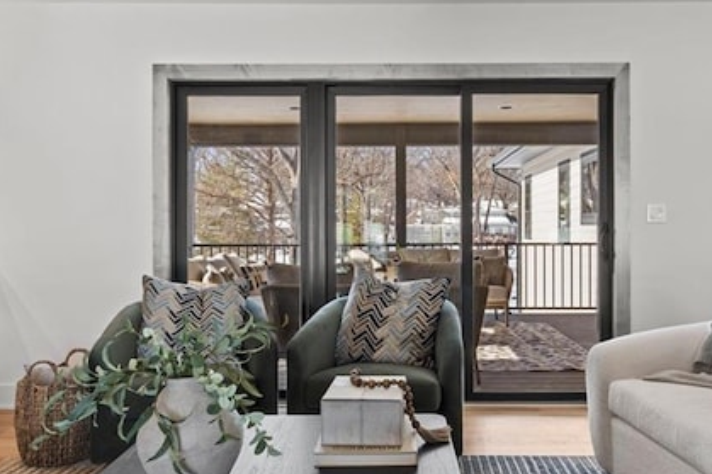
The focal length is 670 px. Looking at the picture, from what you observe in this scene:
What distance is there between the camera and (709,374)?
8.65 ft

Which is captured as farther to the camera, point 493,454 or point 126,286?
point 126,286

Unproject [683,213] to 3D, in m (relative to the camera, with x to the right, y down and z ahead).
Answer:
(1.99, -0.14, 3.95)

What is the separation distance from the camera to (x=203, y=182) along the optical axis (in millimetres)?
4374

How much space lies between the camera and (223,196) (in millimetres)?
4357

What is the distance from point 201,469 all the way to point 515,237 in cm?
303

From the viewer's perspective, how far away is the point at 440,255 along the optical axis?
4.25m

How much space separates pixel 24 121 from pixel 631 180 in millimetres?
3705

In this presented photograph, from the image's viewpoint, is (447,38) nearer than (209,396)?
No

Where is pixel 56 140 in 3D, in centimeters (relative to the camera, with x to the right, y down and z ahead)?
(-181, -59, 422)

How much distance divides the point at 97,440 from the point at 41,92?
2.22 meters

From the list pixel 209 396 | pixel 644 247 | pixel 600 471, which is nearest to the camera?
pixel 209 396

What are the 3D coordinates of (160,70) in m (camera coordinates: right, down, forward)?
(-1.19, -1.02, 4.20)

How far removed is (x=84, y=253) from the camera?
13.9 ft

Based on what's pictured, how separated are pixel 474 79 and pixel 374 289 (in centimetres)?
150

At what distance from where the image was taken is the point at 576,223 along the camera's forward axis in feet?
13.8

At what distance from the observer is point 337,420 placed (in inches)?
76.2

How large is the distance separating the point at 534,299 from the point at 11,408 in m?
3.29

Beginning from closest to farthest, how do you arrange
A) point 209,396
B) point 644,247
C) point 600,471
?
point 209,396 → point 600,471 → point 644,247

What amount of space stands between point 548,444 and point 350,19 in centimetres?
269

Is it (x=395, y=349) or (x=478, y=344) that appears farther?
(x=478, y=344)

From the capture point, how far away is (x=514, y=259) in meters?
4.29

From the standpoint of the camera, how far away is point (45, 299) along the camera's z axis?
4.24 metres
